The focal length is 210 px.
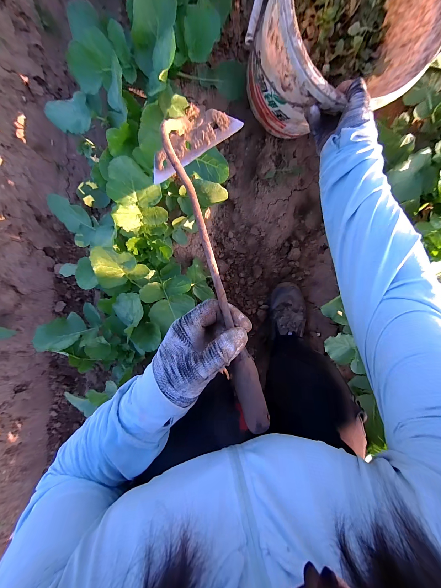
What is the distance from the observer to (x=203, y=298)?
0.523 meters

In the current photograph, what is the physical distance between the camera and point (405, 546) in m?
0.116

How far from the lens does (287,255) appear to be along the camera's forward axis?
2.073ft

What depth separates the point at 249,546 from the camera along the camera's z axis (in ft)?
0.474

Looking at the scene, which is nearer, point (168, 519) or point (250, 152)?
point (168, 519)

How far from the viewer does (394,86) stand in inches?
13.48

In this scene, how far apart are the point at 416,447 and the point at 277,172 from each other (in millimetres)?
605

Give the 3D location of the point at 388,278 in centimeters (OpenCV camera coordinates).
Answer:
(19.2, -1.7, 23.7)

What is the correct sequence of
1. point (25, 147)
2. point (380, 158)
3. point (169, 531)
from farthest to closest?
1. point (25, 147)
2. point (380, 158)
3. point (169, 531)

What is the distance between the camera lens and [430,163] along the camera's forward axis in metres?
0.423

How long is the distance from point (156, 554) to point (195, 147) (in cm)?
35.2

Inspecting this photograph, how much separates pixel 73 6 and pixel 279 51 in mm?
433

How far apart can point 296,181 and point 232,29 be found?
37.6cm

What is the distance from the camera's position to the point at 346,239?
0.286 m

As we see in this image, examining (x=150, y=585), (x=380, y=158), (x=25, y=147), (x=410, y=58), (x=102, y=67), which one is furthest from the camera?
(x=25, y=147)

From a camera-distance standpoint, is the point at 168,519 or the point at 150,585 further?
the point at 168,519

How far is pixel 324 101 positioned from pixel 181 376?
43.9cm

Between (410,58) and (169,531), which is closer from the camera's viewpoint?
(169,531)

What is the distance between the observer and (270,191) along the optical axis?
58.3 cm

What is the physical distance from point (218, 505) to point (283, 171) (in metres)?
0.653

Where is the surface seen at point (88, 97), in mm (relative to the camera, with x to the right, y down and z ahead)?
(-279, -414, 438)

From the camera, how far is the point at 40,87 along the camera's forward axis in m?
0.540

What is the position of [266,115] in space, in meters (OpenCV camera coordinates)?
(0.101, -0.397, 0.460)
